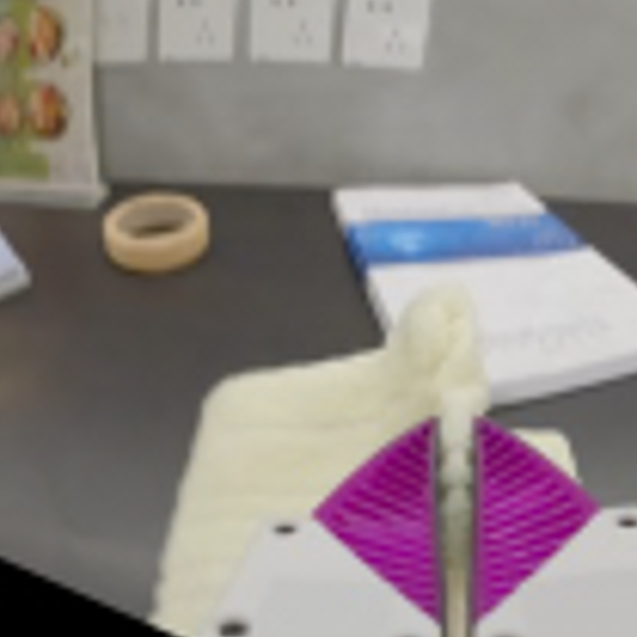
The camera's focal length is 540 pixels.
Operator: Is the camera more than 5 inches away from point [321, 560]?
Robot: No.
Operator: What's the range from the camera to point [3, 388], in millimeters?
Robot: 325 millimeters.
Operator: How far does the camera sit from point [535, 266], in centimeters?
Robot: Roughly 42.5 centimeters.
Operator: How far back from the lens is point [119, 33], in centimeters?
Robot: The depth is 50.5 centimeters.
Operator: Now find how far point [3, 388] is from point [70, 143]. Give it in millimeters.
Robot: Around 315 millimeters, point to point.
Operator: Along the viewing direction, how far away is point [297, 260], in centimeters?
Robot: Point [297, 260] sits about 47.4 centimeters away.
